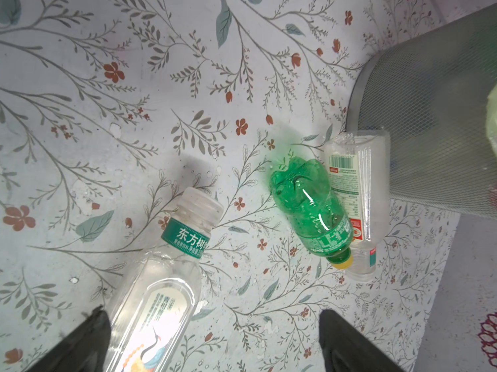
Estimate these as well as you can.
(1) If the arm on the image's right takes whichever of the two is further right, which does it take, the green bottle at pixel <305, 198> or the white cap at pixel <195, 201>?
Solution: The green bottle.
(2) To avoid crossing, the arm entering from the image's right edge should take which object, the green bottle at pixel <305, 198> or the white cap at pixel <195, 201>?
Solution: The green bottle.
